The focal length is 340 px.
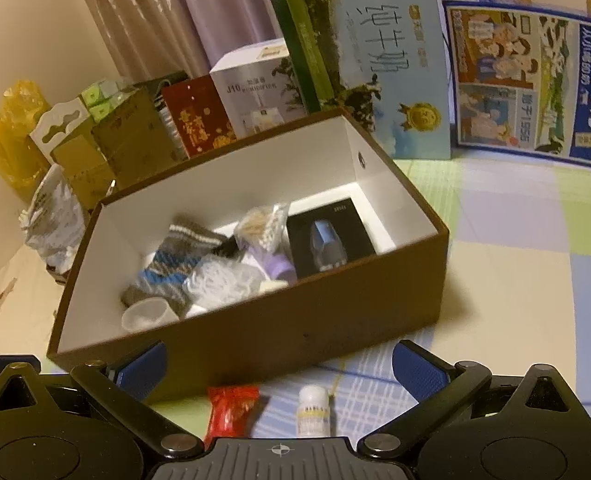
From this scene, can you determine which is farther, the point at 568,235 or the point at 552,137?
the point at 552,137

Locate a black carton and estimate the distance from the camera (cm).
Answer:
[329, 235], 35.2 cm

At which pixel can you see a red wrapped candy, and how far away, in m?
[231, 408], 0.264 m

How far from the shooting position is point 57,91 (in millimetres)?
1361

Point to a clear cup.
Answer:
(146, 314)

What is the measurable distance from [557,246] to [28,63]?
2017 mm

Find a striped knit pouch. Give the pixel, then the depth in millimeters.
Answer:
(174, 263), 421 millimeters

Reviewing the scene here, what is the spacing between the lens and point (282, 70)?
44.3cm

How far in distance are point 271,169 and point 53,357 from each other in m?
0.332

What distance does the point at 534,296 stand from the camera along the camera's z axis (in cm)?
28.3

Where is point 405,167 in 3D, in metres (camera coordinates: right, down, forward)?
(0.159, -0.107, 0.478)

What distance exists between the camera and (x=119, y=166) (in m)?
1.098

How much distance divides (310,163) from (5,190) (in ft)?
5.229

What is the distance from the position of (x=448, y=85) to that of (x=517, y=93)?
10.3 cm

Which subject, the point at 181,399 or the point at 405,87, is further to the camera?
the point at 405,87

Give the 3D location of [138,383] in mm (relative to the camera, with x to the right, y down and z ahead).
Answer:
(-49, 45, 95)

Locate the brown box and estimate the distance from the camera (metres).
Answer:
(281,333), 0.256 metres

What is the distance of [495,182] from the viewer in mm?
409

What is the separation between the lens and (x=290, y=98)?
47.4 centimetres

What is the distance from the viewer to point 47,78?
4.214ft

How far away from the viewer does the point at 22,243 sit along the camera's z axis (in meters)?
1.334

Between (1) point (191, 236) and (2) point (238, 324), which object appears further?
(1) point (191, 236)

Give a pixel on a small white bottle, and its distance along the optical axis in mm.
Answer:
[315, 411], 249 mm
